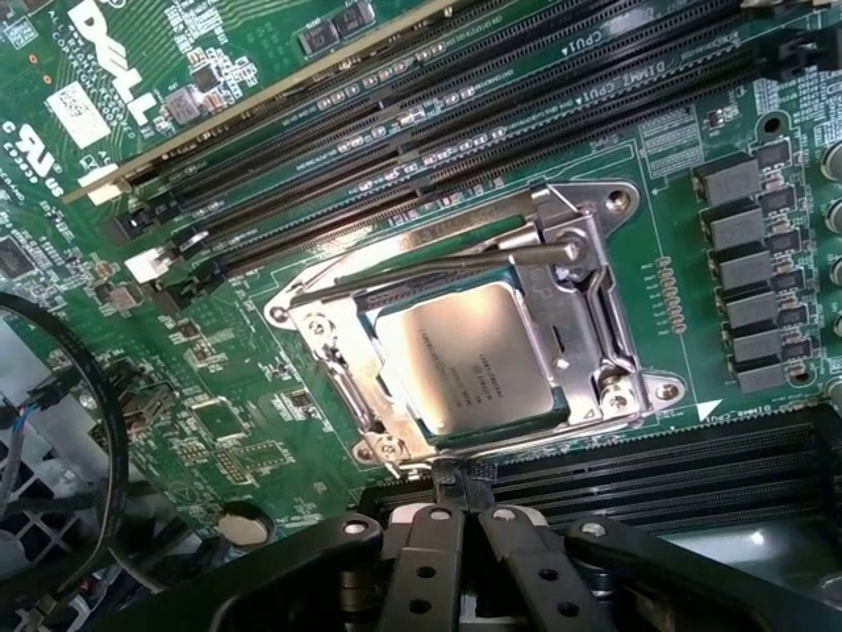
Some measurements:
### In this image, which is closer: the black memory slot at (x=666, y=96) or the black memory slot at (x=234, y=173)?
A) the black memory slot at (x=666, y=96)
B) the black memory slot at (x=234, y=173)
A) the black memory slot at (x=666, y=96)

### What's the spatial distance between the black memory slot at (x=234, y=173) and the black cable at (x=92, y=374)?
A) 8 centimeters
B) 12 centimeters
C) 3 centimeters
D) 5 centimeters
A) 8 centimeters

